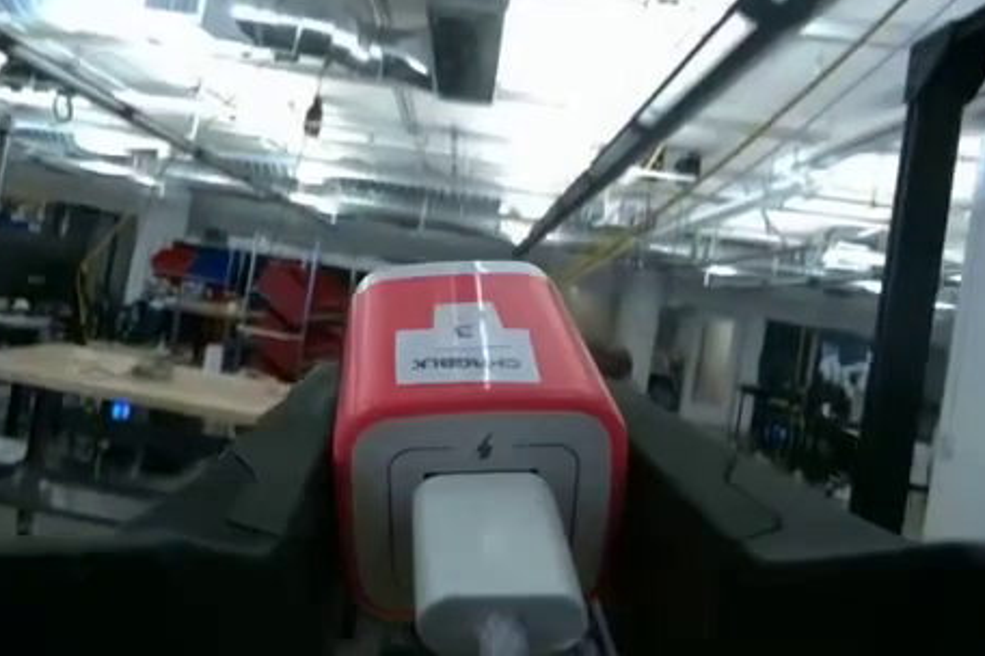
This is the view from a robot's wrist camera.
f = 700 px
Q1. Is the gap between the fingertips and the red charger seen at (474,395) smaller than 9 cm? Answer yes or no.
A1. yes

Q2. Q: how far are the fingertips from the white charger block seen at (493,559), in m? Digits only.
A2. 0.050

